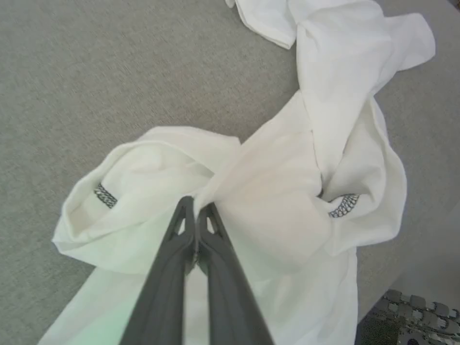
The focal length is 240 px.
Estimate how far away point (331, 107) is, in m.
0.168
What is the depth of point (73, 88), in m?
0.178
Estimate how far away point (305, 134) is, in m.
0.166
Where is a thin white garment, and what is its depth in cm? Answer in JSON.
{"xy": [335, 212], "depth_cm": 14.4}
